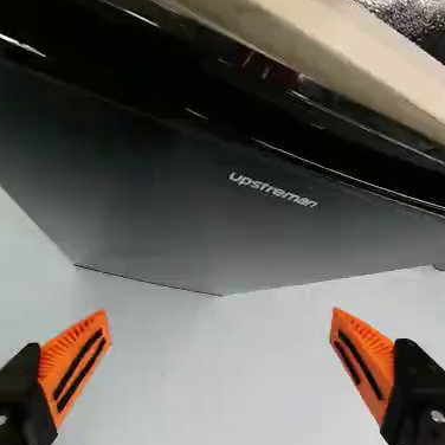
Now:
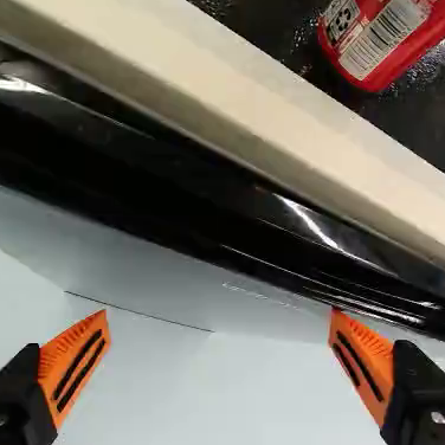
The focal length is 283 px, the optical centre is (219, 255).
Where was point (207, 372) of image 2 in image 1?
[218, 336]
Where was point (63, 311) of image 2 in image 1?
[73, 287]
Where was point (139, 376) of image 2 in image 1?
[152, 343]
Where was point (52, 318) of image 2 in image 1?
[64, 292]
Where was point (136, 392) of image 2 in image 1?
[151, 358]
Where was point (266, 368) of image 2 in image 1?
[275, 330]
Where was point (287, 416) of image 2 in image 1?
[297, 374]
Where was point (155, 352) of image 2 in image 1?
[166, 319]
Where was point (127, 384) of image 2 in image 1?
[141, 350]
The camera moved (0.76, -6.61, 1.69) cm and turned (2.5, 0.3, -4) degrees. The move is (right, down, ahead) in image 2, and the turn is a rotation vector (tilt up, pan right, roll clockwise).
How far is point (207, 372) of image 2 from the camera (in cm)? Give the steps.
Same point in image 1: (218, 336)
Lens distortion: small
Corrected for the turn = (218, 336) rotated by (-2.5, -0.3, 4) degrees = (210, 349)
Shift in y = 349 - 372 = -23 px
Pixels from centre = 349 - 255 = 94 px
Depth = (focal length * move down - pixels from centre * move ahead) / shift = (283 * (-6.61) - 94 * 1.69) / (-23) = (-1870.63 - 158.86) / (-23) = -2029.49 / (-23) = 88.2 cm
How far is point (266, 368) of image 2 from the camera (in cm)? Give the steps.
Same point in image 1: (275, 330)
Lens distortion: small
Corrected for the turn = (275, 330) rotated by (-2.5, -0.3, 4) degrees = (268, 347)
Shift in y = 347 - 368 = -21 px
Pixels from centre = 347 - 255 = 92 px
Depth = (focal length * move down - pixels from centre * move ahead) / shift = (283 * (-6.61) - 92 * 1.69) / (-21) = (-1870.63 - 155.48) / (-21) = -2026.11 / (-21) = 96.5 cm
